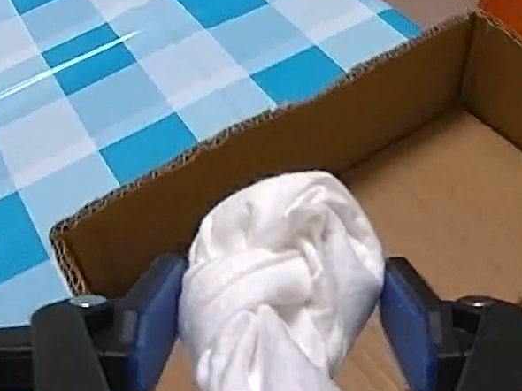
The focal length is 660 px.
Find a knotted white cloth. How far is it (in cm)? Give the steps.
Location: (282, 280)
Edge pixels: (182, 296), (364, 323)
Span in pixels = √((364 − 182)² + (323 − 296)²) = 184 px
Physical span ≈ 3.9 cm
Distance from the camera = focal length × physical span ÷ span in pixels = 660 × 3.9 ÷ 184 = 14.0 cm
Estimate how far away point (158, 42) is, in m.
0.465
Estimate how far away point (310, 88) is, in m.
0.429
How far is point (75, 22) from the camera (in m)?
0.485
